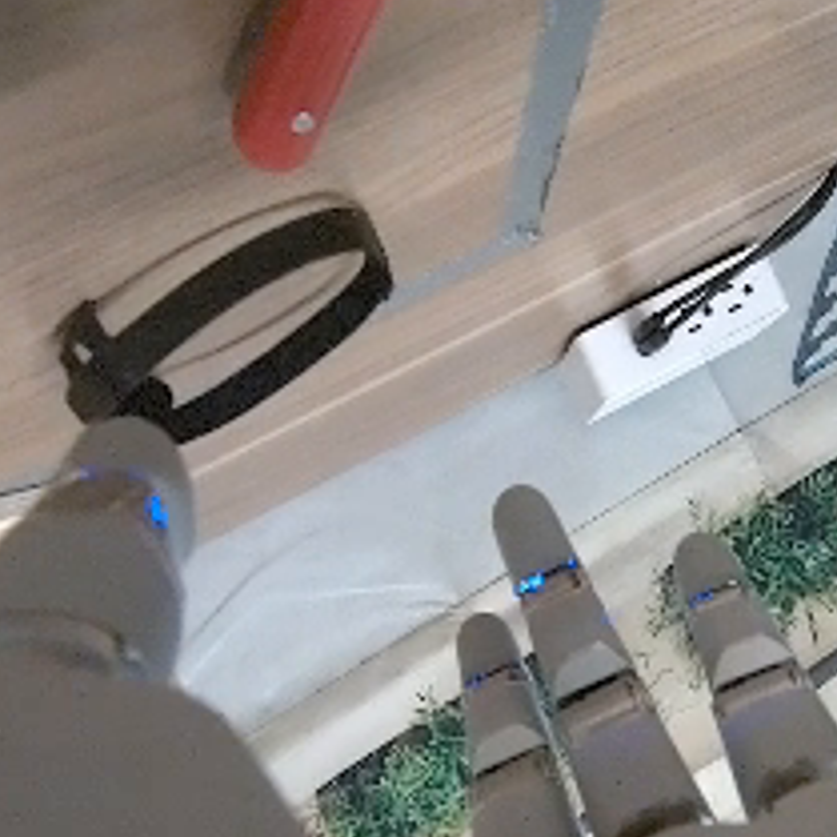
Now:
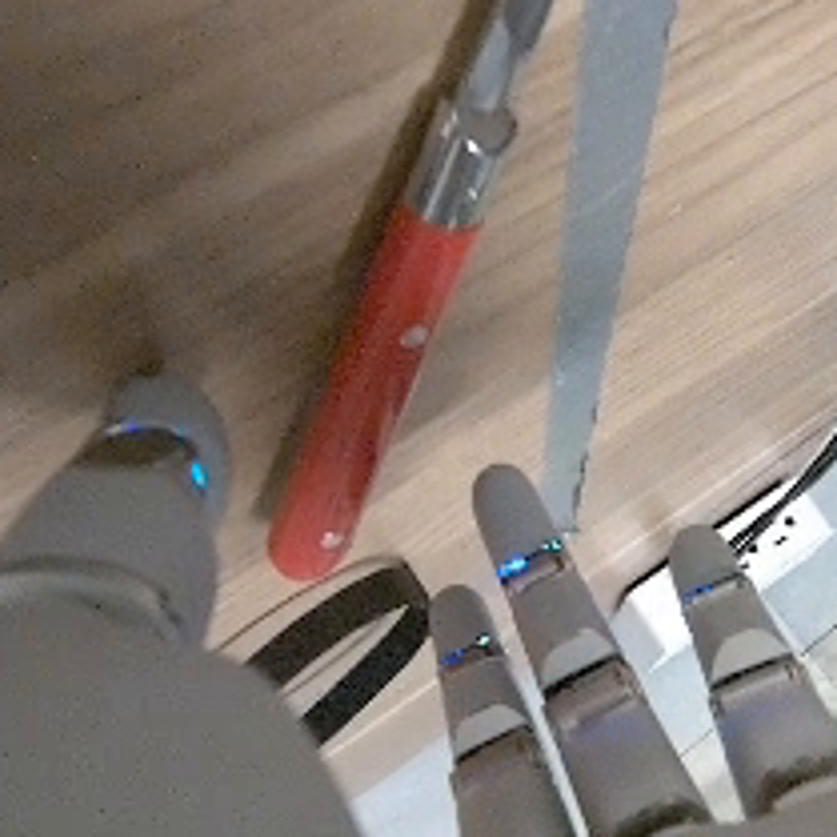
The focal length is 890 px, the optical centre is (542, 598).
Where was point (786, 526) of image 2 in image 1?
[743, 293]
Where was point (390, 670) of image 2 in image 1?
[340, 331]
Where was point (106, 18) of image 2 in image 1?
out of view
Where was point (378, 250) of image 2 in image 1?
out of view
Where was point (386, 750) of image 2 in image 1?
[316, 454]
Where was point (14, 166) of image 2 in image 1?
out of view
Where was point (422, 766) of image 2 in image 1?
[350, 483]
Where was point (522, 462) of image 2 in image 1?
[495, 122]
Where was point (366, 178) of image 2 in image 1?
out of view
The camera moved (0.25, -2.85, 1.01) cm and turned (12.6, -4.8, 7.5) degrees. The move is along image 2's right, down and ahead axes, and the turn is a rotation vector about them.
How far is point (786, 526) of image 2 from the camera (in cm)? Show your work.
Same point in image 1: (743, 293)
Lens distortion: small, but non-square pixels can throw off triangulation
Estimated depth ≈ 59.4 cm
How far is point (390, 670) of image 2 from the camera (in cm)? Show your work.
Same point in image 1: (340, 331)
Lens distortion: small, but non-square pixels can throw off triangulation
Estimated depth ≈ 31.4 cm
